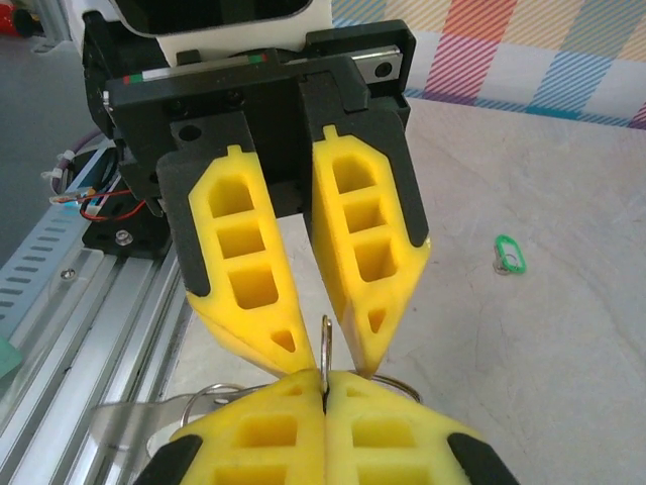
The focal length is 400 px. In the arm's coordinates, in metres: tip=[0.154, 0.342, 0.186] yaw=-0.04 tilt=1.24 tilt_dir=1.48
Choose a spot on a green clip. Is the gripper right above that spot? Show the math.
Green clip: pixel (510, 262)
Going straight down, the gripper lands: below the picture
Error right in the picture ≈ 0.201 m
Error up in the picture ≈ 0.206 m
Picture right, in the arm's axes = (cos(yaw), sin(yaw)) = (cos(-0.04), sin(-0.04)) = (0.999, -0.040)
Picture up, in the arm's axes = (-sin(yaw), cos(yaw)) = (0.040, 0.999)
Move = error right · picture right + error up · picture up = 0.201 · (0.999, -0.040) + 0.206 · (0.040, 0.999) = (0.209, 0.198) m
New position = tip + move = (0.154, 0.342) + (0.209, 0.198) = (0.363, 0.540) m
Length of the move = √(0.209² + 0.198²) = 0.288 m
Lined up (within 0.02 m)? 0.288 ≥ 0.02, so no
